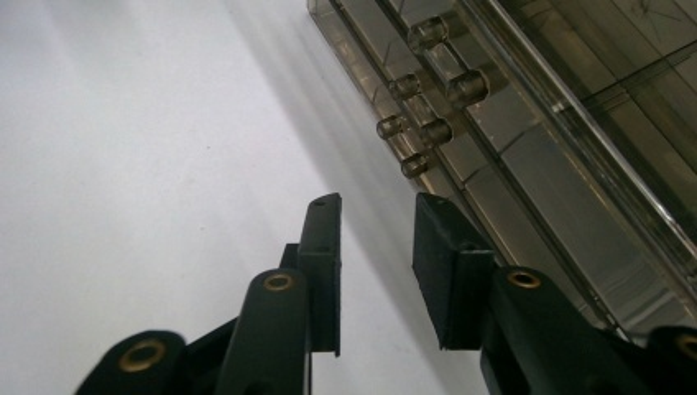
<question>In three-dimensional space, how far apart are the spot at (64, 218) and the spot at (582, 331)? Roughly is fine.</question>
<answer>About 22 cm</answer>
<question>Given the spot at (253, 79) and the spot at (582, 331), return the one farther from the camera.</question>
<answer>The spot at (253, 79)</answer>
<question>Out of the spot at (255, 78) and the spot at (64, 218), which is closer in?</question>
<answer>The spot at (64, 218)</answer>
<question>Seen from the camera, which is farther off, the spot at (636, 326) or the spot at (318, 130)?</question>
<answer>The spot at (318, 130)</answer>
